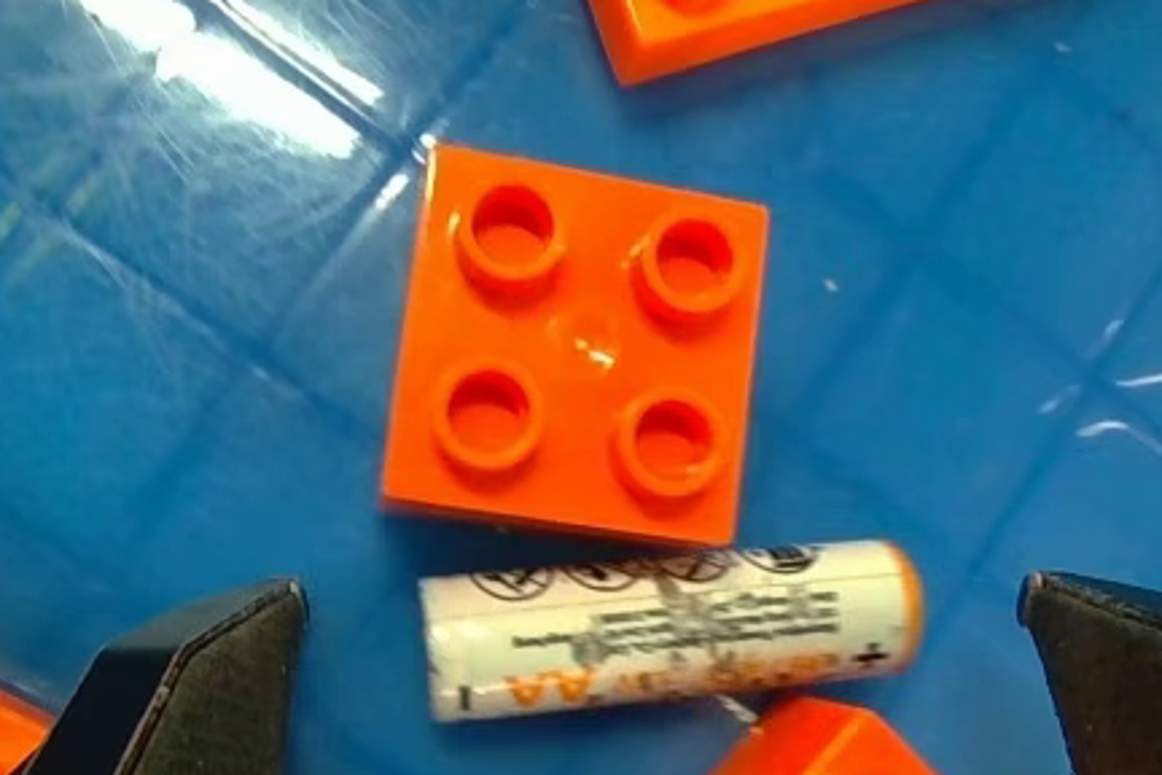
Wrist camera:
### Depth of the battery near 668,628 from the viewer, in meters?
Approx. 0.102 m.

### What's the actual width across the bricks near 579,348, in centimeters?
Approx. 3.3 cm.

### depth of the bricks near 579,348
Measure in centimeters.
Approx. 9.7 cm.

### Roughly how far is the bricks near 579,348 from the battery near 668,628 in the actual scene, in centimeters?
Approx. 2.8 cm.

